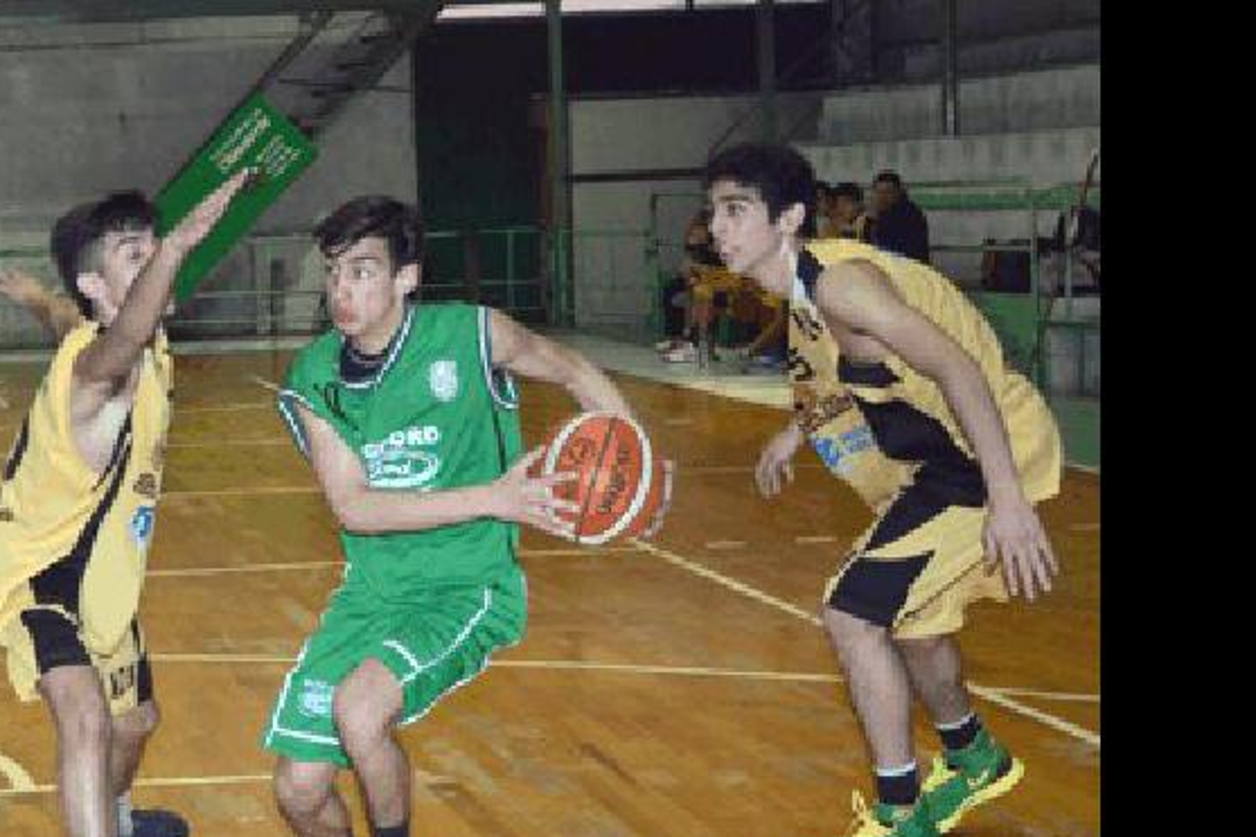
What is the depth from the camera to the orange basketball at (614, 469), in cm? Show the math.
Edges: (602, 411), (602, 545)
Physical size across the view ≈ 25.2 cm
Size in the image = 545 − 411 = 134 px
Focal length ≈ 2740 px
Distance = focal length × physical size / size in the image = 2740 × 25.2 / 134 = 515.3 cm
